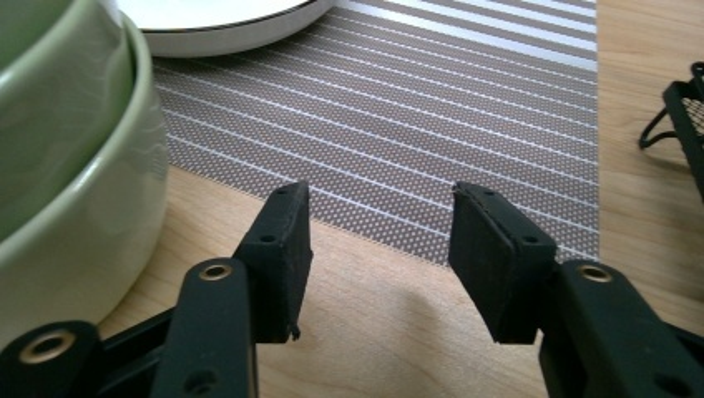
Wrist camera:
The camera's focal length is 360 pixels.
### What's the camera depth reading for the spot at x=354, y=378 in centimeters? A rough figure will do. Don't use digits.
eleven centimetres

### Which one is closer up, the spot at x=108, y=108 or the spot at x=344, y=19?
the spot at x=108, y=108

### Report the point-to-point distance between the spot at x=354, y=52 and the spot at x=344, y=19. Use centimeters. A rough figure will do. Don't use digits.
four centimetres

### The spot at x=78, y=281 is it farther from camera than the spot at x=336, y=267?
no

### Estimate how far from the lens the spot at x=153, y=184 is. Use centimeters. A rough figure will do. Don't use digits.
nine centimetres

